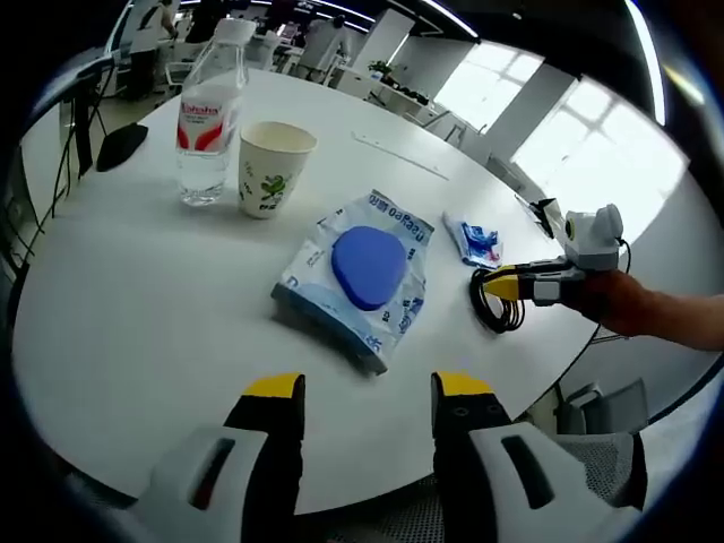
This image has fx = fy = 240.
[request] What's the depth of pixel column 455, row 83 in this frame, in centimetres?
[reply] 326.5
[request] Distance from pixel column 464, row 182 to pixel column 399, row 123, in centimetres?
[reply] 37.0
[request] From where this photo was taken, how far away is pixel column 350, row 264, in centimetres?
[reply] 22.3
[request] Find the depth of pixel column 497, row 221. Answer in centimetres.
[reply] 62.6
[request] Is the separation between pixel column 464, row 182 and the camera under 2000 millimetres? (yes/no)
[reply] Yes.
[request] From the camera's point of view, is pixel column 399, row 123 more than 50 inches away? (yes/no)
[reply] No.
